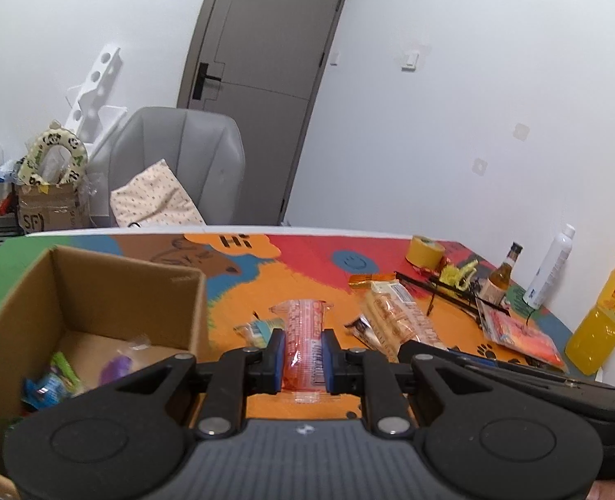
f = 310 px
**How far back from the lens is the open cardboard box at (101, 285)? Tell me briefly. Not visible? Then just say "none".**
About 22.6 centimeters.

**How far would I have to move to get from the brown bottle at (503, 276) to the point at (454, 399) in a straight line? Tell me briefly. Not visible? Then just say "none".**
roughly 58.3 centimeters

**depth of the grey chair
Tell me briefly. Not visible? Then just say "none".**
It's 97.6 centimeters away.

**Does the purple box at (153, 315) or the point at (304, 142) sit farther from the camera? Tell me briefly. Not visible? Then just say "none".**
none

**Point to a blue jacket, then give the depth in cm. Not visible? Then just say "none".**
none

